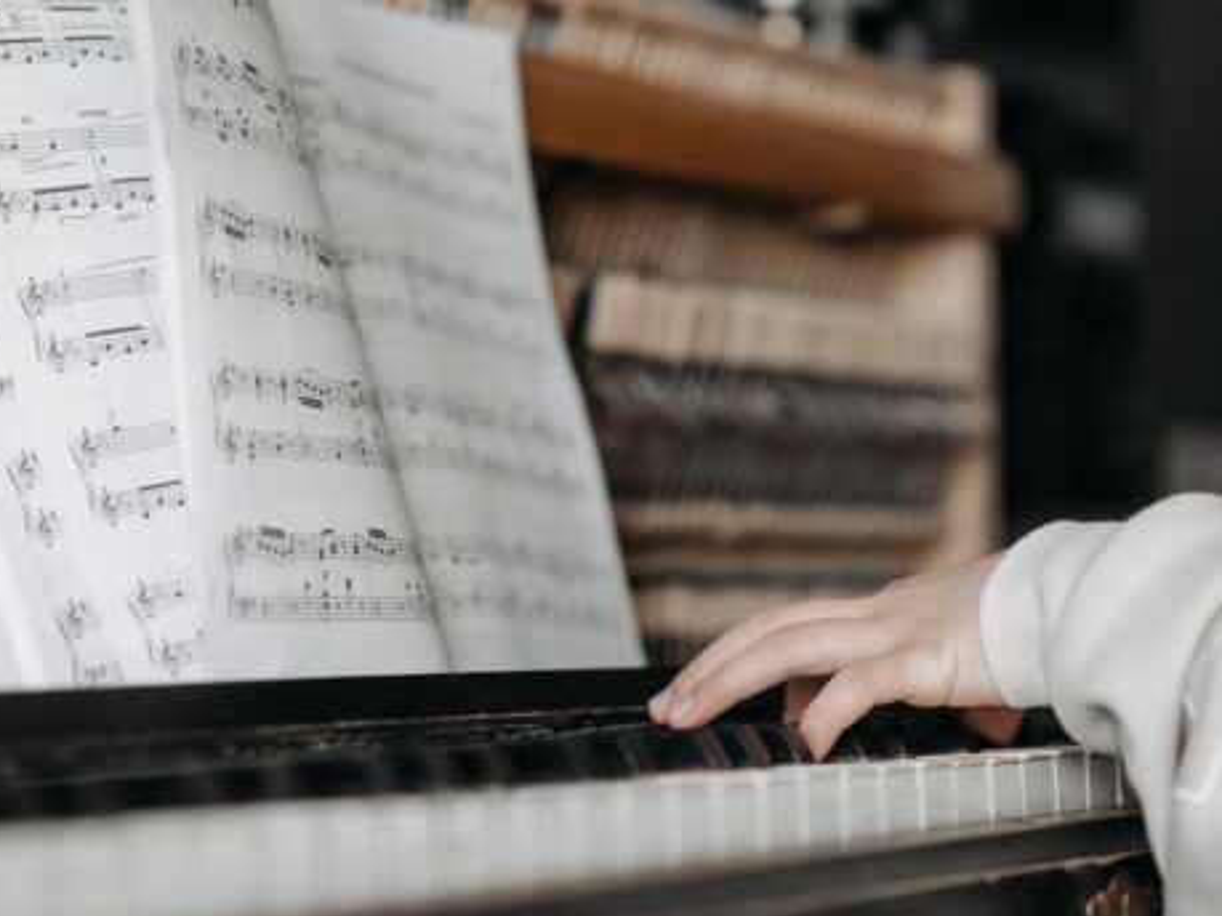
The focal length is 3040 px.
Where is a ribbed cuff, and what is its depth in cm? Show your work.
Position in the image: (1028, 605)
Opposite edges: (999, 696), (1063, 523)
Span in pixels = sqrt((1063 - 999)^2 + (696 - 523)^2) = 184 px
Real span: about 7.5 cm
Distance = focal length * real span / span in pixels = 3040 * 7.5 / 184 = 123.9 cm
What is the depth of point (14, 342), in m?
1.266
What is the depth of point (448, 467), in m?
1.503
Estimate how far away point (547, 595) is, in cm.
156.4
